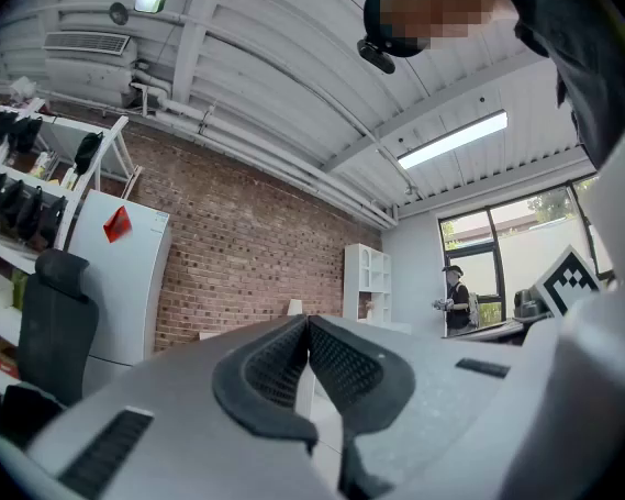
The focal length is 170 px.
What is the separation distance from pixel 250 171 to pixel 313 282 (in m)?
1.536

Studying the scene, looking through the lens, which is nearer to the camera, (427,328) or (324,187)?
(324,187)

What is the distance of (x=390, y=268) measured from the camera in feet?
9.303

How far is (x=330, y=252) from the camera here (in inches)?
92.21

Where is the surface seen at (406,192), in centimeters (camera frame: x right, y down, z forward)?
(127.1, -75.1, 197.9)

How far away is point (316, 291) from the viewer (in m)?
2.086

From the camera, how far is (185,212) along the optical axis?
1236 mm

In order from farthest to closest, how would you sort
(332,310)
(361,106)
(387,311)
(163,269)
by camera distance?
(387,311)
(332,310)
(361,106)
(163,269)

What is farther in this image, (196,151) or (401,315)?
(401,315)

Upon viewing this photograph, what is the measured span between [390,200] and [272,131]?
2.386 metres

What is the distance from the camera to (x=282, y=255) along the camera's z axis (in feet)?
6.055

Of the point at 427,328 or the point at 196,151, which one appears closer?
the point at 196,151

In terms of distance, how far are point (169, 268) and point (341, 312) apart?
211.7cm

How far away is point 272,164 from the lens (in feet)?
5.349

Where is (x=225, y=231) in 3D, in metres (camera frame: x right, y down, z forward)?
(-0.831, -0.173, 1.469)

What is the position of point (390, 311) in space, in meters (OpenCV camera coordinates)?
(1.344, 1.075, 2.662)

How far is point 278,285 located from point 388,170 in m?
2.175

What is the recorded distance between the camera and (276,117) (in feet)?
4.671

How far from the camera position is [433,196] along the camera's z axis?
2.584m

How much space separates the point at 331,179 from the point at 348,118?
726 mm

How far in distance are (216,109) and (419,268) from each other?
148.24 inches

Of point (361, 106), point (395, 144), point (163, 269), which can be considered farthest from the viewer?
point (395, 144)

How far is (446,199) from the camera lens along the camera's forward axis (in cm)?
238.5
